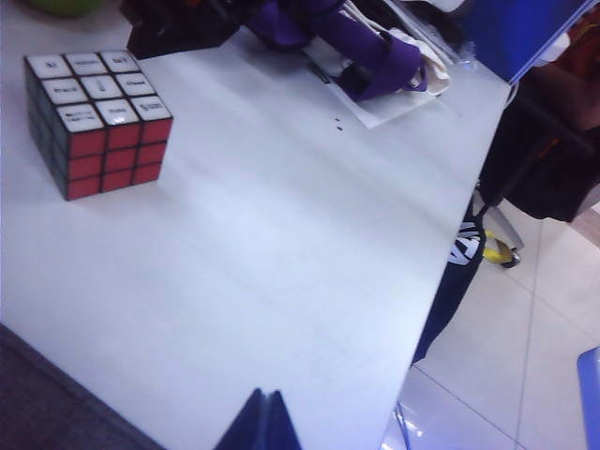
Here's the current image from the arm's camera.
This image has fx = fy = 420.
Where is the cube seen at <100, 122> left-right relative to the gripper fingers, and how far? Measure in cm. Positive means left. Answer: 9.7
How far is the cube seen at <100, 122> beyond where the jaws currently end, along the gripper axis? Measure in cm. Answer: 14.8
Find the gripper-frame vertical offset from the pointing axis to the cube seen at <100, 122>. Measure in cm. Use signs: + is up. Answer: 2.1
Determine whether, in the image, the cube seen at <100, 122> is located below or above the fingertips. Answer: above
